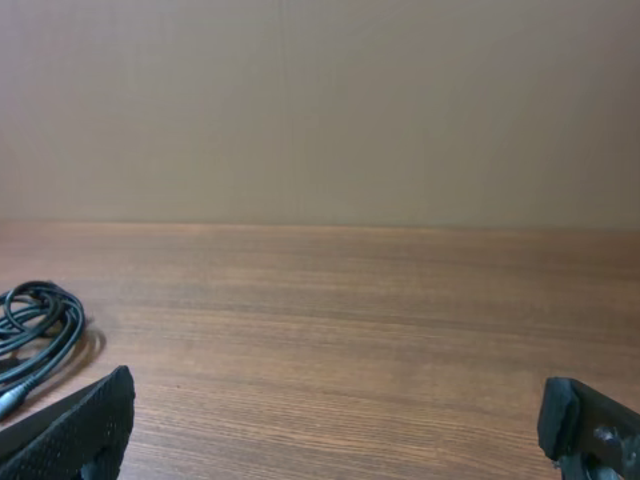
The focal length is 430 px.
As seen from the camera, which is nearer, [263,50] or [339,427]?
[339,427]

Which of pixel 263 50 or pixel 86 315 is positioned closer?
pixel 86 315

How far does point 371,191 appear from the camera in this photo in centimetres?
61.9

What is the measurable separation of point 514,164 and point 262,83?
35.3cm

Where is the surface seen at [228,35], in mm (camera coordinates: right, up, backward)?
(-119, 269, -572)

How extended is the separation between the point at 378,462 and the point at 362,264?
27.5cm

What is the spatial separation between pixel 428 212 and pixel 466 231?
59 mm

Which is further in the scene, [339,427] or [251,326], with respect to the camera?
[251,326]

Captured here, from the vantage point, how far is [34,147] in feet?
2.410

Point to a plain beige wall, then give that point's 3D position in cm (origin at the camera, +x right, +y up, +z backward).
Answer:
(348, 108), at (3.9, 17.5, -57.4)

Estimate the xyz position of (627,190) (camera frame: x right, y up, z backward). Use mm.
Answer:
(394, 64, -529)

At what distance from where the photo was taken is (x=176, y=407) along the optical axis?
0.350 meters

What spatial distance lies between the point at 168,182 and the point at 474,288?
1.617 ft

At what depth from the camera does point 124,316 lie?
1.574 ft

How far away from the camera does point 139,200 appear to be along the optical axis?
729 mm

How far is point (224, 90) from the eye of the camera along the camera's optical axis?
0.607m

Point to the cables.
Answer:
(2,343)

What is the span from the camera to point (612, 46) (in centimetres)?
46.7

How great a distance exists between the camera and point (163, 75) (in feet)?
2.036
